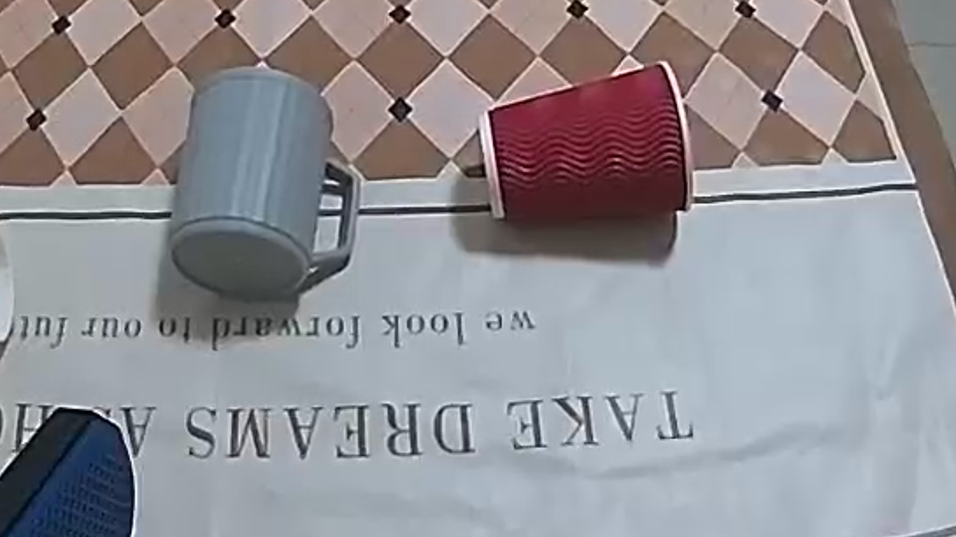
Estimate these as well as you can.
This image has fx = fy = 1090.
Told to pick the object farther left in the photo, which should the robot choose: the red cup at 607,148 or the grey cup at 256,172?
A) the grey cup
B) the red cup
A) the grey cup
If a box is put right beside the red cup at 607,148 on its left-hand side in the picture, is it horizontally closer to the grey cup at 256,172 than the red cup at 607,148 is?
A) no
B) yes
B) yes
